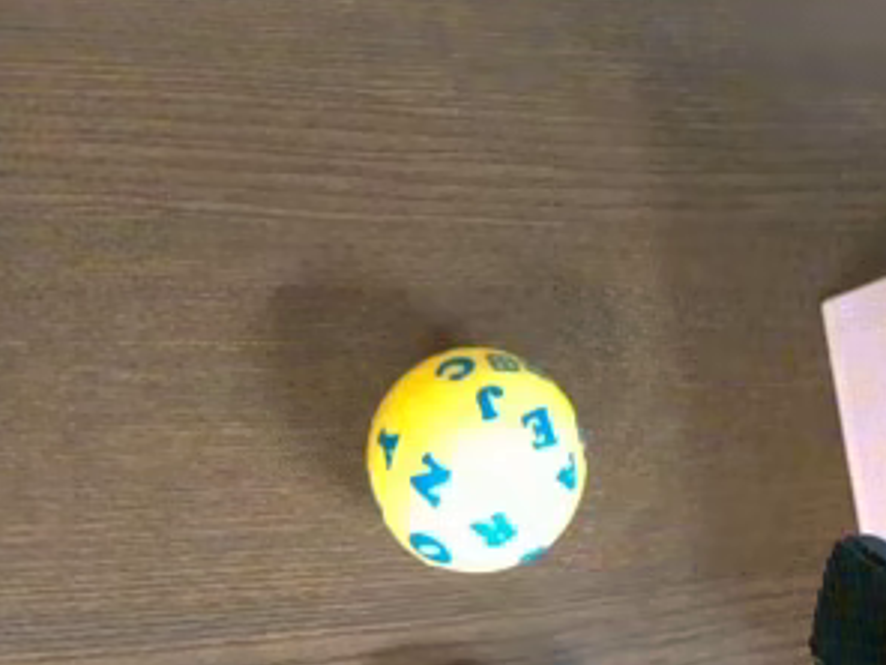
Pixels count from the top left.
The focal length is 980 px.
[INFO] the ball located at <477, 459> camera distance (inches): 10.7
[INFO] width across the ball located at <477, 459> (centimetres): 6.3
